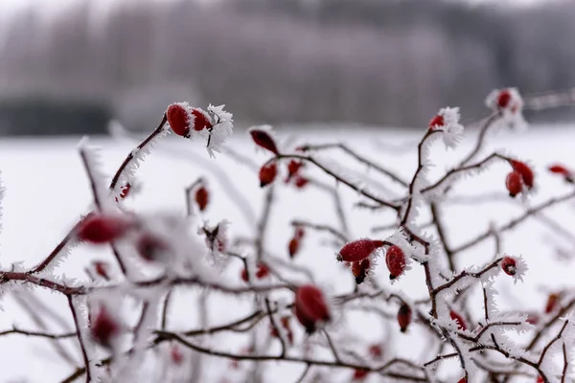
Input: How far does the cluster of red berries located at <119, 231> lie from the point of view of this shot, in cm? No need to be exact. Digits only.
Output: 25
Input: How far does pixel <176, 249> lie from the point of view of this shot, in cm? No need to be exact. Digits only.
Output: 24
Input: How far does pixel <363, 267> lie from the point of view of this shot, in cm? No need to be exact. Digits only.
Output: 35
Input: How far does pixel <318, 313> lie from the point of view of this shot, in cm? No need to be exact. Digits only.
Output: 26
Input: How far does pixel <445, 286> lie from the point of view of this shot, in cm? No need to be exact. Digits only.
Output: 33
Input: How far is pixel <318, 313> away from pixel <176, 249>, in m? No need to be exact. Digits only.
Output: 0.06
